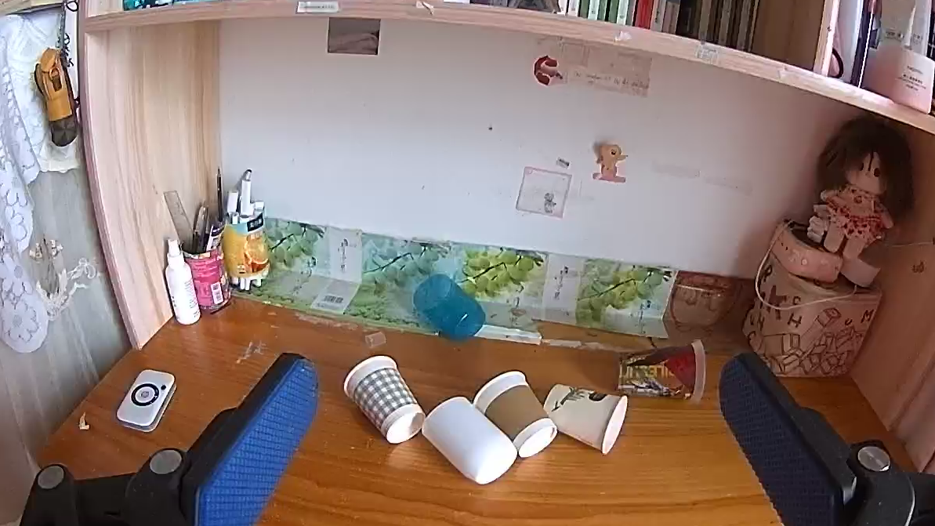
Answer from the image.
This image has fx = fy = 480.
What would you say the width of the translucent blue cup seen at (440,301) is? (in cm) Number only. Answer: 7.0
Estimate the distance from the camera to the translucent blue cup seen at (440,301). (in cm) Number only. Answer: 68.9
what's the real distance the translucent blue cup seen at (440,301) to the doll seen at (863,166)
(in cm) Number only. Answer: 67.6
